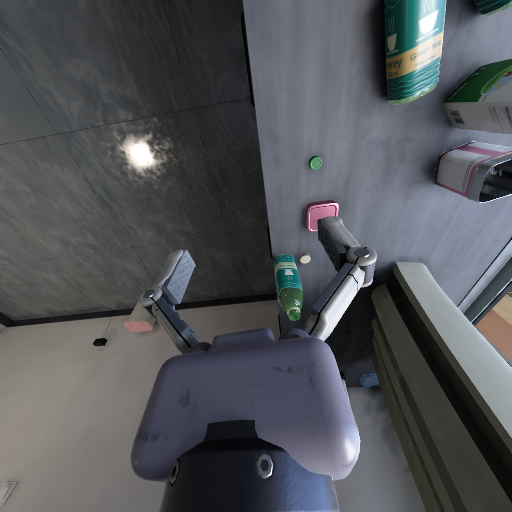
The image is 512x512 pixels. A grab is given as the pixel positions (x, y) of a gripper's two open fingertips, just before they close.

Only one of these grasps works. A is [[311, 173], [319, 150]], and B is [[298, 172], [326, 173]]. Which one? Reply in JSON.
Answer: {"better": "A", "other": "slips"}

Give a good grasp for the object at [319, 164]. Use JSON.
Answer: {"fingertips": [[307, 172], [324, 152]]}

